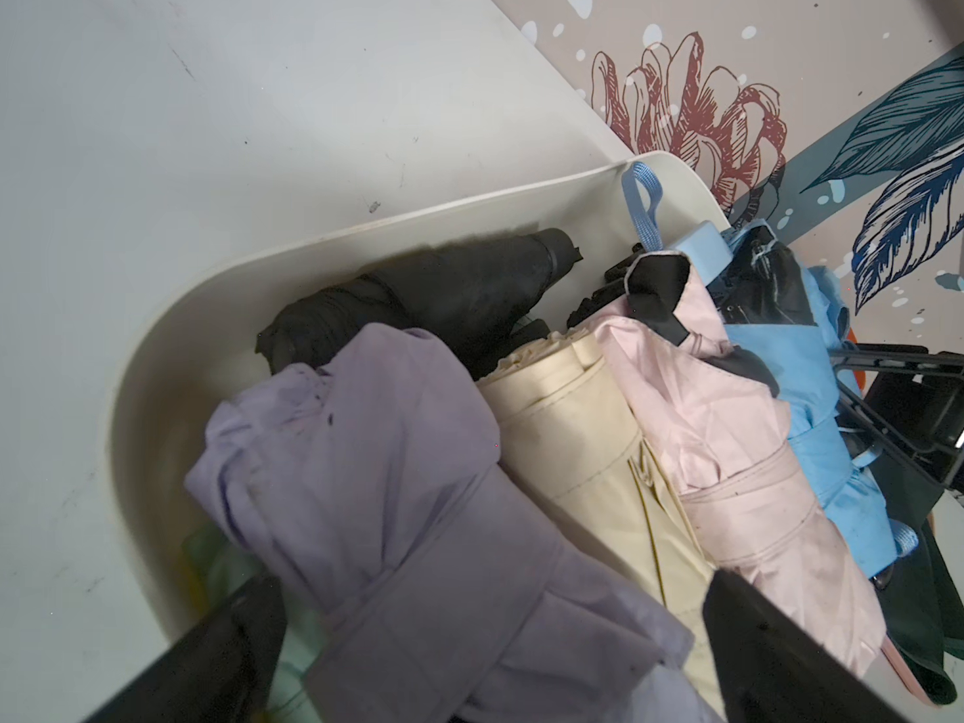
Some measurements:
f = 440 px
Q1. right of the claw: the green cloth at (221, 565)?
A1. no

Q2. How far must the jaws travel forward to reach the level of the green cloth at (221, 565)?
A2. approximately 19 millimetres

